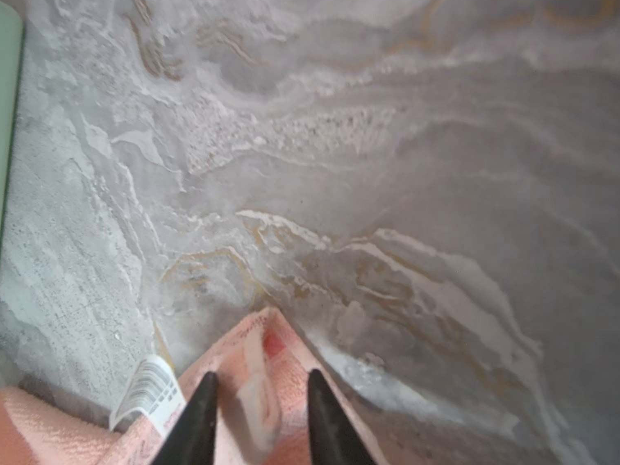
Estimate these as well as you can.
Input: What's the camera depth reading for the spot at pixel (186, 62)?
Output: around 0.118 meters
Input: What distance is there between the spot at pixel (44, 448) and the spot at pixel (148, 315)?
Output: around 0.109 meters
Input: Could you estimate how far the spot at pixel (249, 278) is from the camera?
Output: around 0.118 meters
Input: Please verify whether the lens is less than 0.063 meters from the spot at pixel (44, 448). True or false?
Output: false
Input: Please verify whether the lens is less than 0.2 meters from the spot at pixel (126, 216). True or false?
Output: true
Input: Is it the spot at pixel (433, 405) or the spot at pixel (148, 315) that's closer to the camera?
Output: the spot at pixel (433, 405)
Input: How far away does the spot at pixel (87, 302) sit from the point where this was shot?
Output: around 0.145 meters
